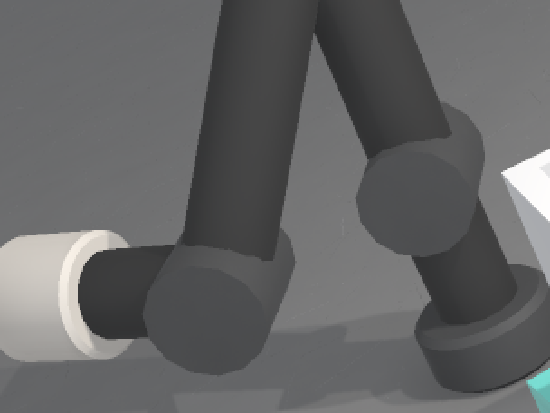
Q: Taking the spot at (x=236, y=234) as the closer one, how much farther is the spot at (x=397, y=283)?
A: 0.229 meters.
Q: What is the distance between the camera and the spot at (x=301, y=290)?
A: 0.977 meters.
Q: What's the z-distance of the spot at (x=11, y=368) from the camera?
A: 1.081 meters.
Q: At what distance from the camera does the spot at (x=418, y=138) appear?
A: 0.718 meters.
